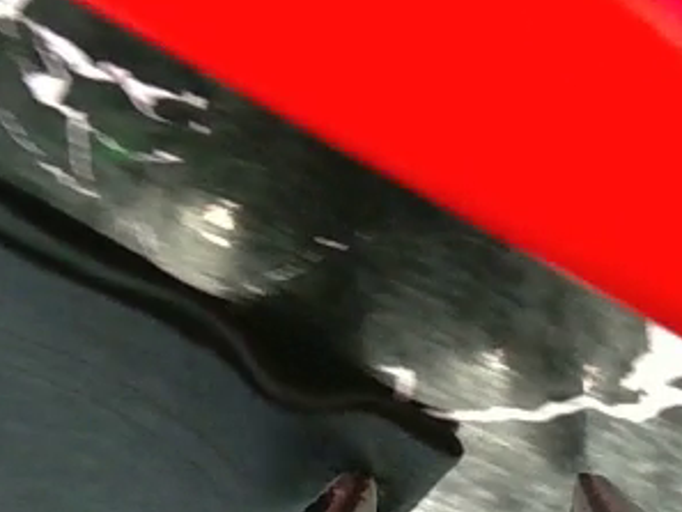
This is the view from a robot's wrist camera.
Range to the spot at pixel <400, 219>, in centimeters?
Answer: 12.9 cm
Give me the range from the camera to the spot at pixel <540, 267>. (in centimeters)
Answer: 13.2 cm
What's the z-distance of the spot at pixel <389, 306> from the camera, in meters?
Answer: 0.136 m
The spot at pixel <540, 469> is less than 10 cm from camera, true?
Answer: no
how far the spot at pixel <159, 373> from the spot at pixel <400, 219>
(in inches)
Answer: 1.8 in
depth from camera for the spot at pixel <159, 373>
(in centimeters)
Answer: 14.2 cm
